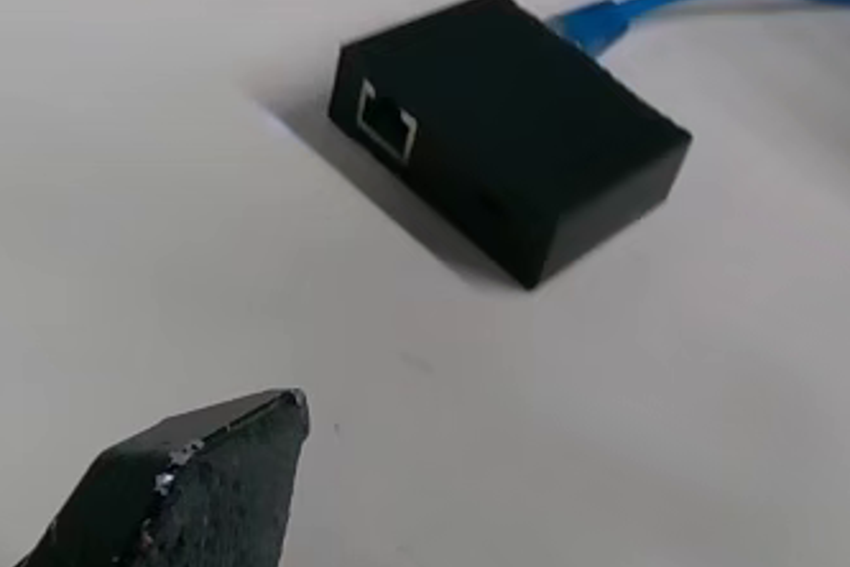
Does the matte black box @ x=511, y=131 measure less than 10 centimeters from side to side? yes
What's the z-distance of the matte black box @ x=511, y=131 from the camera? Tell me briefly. In camera coordinates, the matte black box @ x=511, y=131 has a depth of 181 millimeters.
